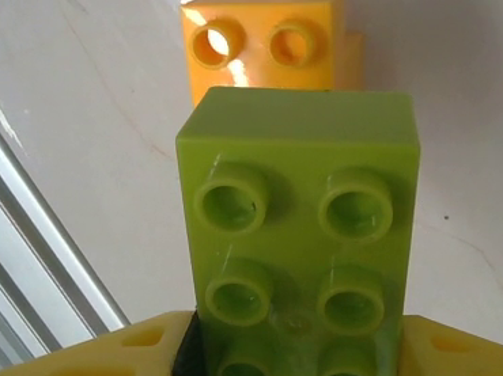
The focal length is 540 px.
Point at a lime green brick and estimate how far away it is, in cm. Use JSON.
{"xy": [299, 177], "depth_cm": 7.2}
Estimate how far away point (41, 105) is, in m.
0.200
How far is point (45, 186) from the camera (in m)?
0.213
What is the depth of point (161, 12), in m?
0.176
